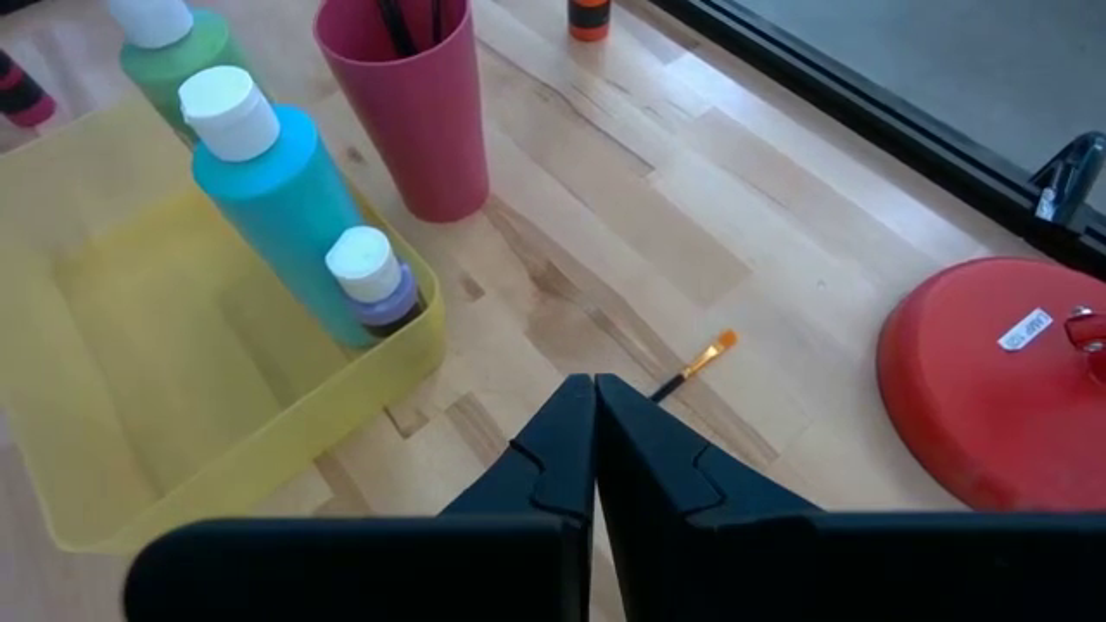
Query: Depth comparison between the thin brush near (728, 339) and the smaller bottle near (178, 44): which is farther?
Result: The thin brush.
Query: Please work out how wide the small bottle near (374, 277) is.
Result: 2.6 cm.
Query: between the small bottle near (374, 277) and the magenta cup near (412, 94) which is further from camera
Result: The magenta cup.
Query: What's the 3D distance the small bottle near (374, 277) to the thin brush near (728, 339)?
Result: 19.5 cm.
